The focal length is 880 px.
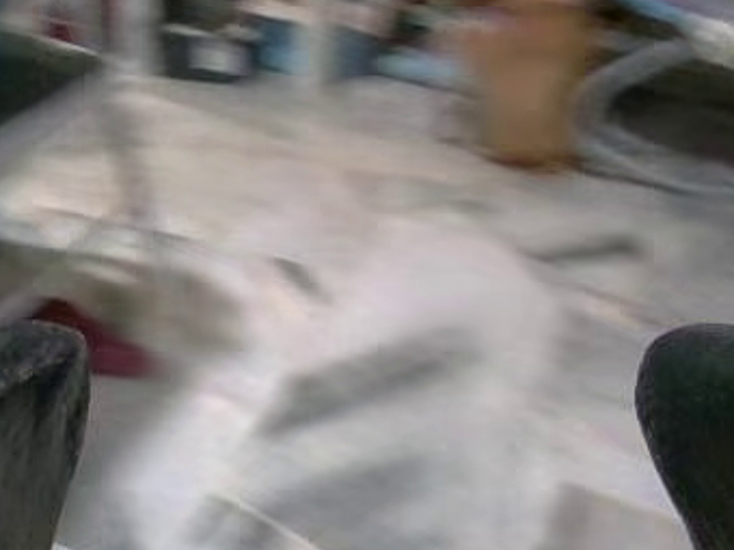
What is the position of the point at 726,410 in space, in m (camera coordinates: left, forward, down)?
(-0.034, 0.084, 0.013)

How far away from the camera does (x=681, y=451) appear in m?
0.095

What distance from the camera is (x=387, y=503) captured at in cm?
101.9

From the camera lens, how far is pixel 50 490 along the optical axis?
0.299ft

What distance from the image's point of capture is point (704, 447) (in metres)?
0.089

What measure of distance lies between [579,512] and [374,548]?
25.4cm

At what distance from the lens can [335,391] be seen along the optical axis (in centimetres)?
115.4

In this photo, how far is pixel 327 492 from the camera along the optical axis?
1.023 metres

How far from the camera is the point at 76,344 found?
0.313 feet

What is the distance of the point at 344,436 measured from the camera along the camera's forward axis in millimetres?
1092

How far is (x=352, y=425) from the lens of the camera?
1110 millimetres

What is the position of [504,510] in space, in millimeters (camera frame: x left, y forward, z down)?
(-161, 1034, 277)

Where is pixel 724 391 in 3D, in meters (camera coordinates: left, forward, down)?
(-0.034, 0.085, 0.011)
